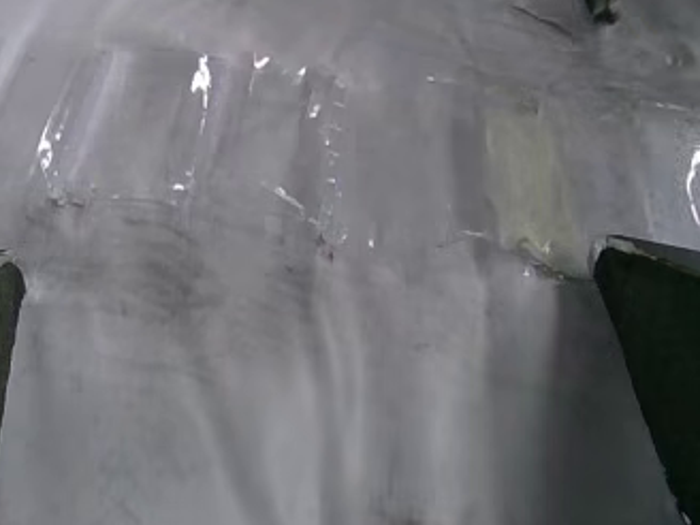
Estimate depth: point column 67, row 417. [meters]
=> About 0.094 m.
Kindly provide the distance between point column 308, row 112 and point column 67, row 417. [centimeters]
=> About 5.5 cm.
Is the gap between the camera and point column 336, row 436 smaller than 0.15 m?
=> Yes.
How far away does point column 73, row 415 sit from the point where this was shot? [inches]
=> About 3.7 in.
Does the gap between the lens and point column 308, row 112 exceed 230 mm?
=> No.
